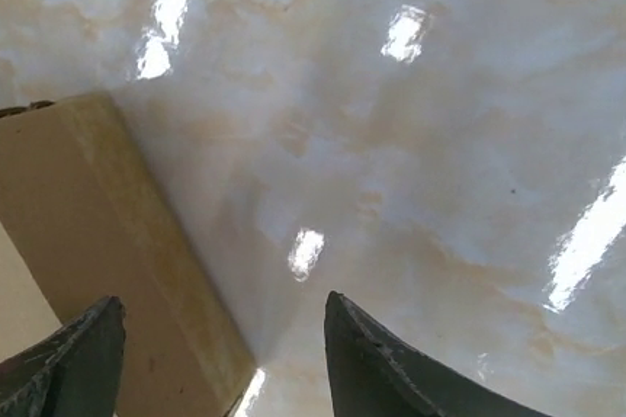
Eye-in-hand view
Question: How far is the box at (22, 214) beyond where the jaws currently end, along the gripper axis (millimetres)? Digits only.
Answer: 15

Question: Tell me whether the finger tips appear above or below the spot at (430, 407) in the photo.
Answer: Above

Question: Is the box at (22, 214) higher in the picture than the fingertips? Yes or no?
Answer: Yes

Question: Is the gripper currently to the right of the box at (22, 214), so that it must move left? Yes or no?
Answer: Yes

